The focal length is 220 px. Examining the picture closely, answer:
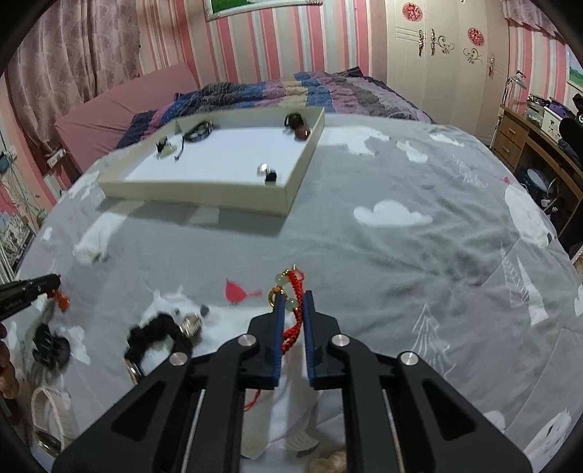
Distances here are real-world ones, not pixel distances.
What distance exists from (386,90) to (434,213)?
1.80 metres

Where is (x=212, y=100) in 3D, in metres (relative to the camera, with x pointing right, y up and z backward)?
(-0.612, 1.068, -1.406)

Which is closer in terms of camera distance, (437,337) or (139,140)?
(437,337)

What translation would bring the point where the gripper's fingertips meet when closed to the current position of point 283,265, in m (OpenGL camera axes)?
(-0.008, 0.015, -0.047)

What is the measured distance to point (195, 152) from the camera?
1.097ft

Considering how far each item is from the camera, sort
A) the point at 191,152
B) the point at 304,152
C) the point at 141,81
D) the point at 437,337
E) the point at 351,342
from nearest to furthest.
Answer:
the point at 351,342 → the point at 437,337 → the point at 304,152 → the point at 191,152 → the point at 141,81

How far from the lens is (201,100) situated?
1432mm

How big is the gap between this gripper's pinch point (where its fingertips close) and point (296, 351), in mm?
35

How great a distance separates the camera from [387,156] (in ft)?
0.89

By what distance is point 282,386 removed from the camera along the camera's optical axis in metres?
0.12

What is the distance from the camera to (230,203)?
0.22 meters

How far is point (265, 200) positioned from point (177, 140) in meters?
0.33

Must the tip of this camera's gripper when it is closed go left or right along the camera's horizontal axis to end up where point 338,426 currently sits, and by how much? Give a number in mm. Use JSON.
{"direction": "right", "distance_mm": 26}

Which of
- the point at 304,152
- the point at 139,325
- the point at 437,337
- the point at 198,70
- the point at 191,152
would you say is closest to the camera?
the point at 437,337

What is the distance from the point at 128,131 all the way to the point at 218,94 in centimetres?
78.0

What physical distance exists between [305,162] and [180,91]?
2.66 meters

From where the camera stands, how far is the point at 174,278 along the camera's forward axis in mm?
174

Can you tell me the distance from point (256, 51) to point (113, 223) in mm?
2801

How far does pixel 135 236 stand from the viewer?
215 mm

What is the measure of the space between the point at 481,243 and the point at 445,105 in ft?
8.32

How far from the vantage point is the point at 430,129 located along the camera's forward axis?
34.2 cm

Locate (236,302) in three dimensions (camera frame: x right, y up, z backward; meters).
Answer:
(-0.041, -0.046, -0.158)

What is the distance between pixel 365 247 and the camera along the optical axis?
0.18m

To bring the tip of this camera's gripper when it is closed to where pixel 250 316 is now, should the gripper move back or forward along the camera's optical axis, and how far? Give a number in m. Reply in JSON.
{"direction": "forward", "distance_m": 0.021}

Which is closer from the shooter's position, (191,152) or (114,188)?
(114,188)

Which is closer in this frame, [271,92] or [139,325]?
[139,325]

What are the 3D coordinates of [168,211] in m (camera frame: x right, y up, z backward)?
(-0.145, 0.033, -0.236)
